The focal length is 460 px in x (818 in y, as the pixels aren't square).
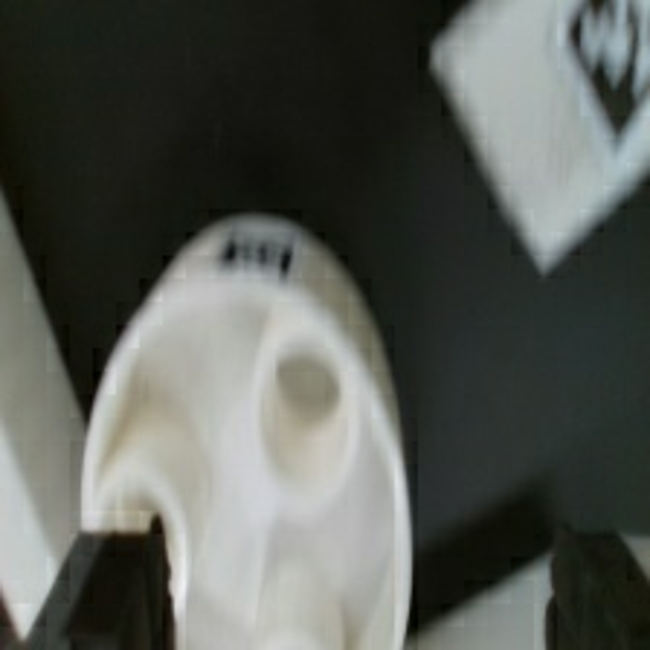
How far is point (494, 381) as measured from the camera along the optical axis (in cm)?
15.9

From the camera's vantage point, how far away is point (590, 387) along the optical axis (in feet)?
0.518

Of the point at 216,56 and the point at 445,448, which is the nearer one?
the point at 216,56

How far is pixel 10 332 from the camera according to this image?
142 millimetres

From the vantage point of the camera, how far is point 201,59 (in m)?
0.144

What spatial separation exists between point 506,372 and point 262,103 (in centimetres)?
9.7

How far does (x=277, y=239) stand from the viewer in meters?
0.145

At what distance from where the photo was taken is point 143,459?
0.137 meters

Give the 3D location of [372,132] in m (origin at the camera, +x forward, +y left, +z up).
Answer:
(0.146, -0.014, 0.034)

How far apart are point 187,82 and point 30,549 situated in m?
0.096

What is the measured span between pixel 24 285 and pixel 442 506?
150mm

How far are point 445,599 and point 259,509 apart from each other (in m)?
0.075

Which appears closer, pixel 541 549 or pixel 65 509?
pixel 65 509

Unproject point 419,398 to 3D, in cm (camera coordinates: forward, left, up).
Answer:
(16.2, -3.2, -1.6)

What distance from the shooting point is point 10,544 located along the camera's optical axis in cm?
14.3

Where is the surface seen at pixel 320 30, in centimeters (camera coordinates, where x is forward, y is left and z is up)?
(14.1, 0.3, 5.0)

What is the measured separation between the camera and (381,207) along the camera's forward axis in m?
0.150

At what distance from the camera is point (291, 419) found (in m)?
0.160

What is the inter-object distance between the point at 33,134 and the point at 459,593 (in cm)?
17.6

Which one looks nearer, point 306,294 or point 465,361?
point 306,294

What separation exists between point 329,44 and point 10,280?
110 millimetres
